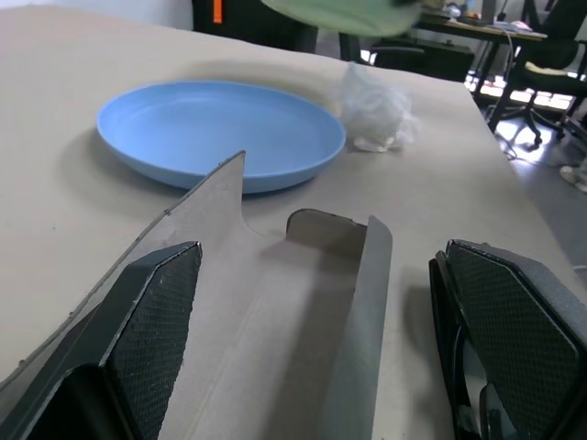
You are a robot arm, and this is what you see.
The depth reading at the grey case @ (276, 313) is 14 centimeters.
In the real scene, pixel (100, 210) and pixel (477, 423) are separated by 19 centimeters, point to point.
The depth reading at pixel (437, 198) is 26 centimeters.
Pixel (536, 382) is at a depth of 6 centimeters.
